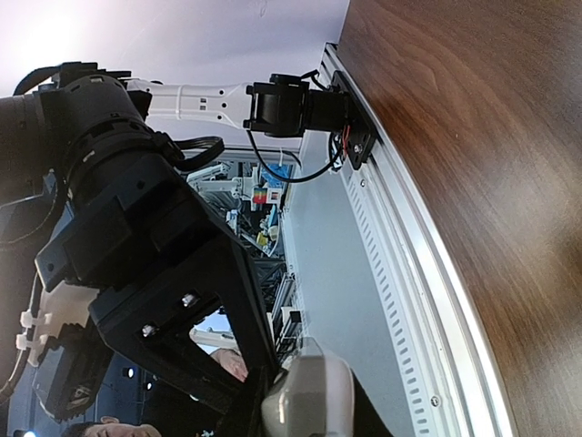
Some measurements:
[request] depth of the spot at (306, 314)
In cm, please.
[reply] About 67.1 cm
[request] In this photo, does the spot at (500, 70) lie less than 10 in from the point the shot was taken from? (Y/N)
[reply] Y
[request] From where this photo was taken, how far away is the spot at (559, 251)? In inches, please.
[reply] About 5.3 in
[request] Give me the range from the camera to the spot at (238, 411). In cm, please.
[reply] About 6.4 cm
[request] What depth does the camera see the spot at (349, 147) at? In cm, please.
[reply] About 43.3 cm
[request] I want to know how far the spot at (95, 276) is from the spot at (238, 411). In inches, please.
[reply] About 2.4 in
